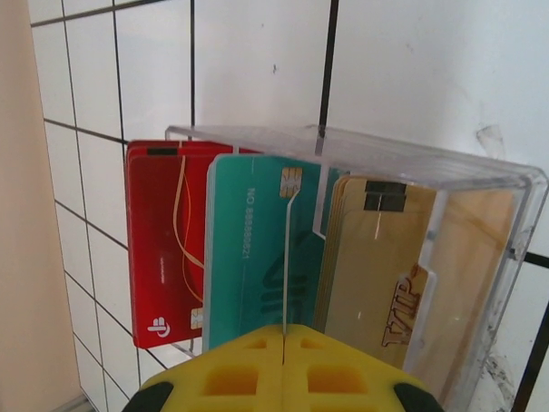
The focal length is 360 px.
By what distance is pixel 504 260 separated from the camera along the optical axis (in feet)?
0.40

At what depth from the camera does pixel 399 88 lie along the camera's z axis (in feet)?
0.45

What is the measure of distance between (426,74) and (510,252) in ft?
0.23

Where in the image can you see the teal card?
[253,256]

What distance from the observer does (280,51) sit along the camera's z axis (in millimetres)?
172

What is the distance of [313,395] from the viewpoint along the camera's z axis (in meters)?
0.06

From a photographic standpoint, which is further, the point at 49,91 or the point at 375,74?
the point at 49,91

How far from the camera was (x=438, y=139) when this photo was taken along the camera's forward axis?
0.13 metres

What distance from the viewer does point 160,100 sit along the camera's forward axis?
0.25 metres

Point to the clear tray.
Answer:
(480, 183)

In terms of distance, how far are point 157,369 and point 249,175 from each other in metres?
0.30

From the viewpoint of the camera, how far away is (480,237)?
0.12m

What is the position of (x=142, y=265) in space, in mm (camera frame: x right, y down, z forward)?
(-52, 23, 141)

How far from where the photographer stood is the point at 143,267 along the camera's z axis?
141 mm

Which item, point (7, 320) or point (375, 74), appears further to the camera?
point (7, 320)

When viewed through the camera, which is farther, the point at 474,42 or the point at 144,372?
the point at 144,372

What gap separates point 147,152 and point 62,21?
30.2 centimetres

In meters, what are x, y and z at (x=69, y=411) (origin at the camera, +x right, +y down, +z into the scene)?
(-0.328, 0.329, 0.566)

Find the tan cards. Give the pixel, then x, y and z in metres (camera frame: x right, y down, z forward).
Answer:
(371, 265), at (0.029, 0.018, 0.107)

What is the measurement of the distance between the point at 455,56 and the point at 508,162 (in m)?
0.04
